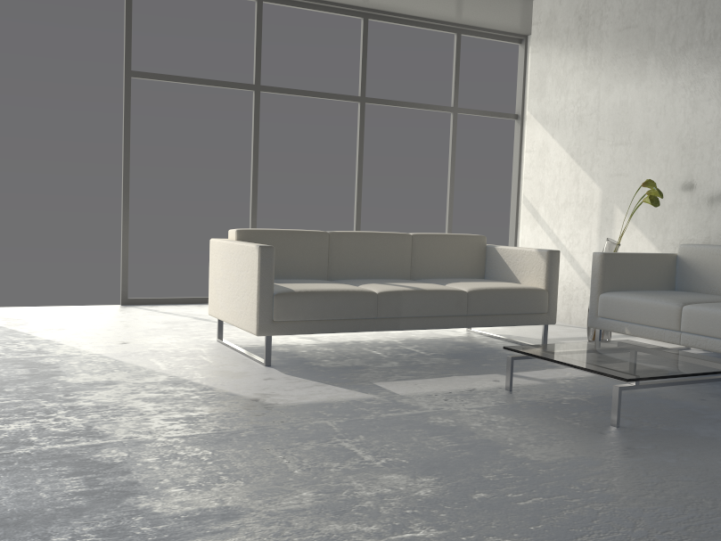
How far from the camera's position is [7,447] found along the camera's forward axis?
7.92ft

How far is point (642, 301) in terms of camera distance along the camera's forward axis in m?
4.25

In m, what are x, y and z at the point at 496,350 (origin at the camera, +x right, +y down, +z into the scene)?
(0.79, 0.47, 4.59)

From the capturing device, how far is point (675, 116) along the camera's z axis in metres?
5.09

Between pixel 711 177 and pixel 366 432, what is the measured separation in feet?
10.5

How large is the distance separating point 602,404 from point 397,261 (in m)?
1.80

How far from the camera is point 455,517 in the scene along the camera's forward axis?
201cm

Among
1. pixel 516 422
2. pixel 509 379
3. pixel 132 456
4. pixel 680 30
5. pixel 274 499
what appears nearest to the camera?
pixel 274 499

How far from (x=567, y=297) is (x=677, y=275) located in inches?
48.7

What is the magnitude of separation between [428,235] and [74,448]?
2.91 metres

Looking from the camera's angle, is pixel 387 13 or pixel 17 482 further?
pixel 387 13

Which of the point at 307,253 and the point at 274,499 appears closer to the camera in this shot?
the point at 274,499

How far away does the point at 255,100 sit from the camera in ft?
20.8

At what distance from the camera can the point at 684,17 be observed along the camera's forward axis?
16.5 ft

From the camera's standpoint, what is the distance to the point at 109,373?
3.54 metres

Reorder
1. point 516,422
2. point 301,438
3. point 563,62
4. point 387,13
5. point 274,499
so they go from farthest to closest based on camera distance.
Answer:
1. point 387,13
2. point 563,62
3. point 516,422
4. point 301,438
5. point 274,499

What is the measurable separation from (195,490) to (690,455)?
162cm

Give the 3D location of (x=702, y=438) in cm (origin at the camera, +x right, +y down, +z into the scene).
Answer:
(123, 60, 285)

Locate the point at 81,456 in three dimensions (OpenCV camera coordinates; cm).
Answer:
(-84, 56, 236)

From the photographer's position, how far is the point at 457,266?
5.04 metres

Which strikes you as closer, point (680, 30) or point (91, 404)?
point (91, 404)

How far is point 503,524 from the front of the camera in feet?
6.47

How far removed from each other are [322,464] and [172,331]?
2.69 meters
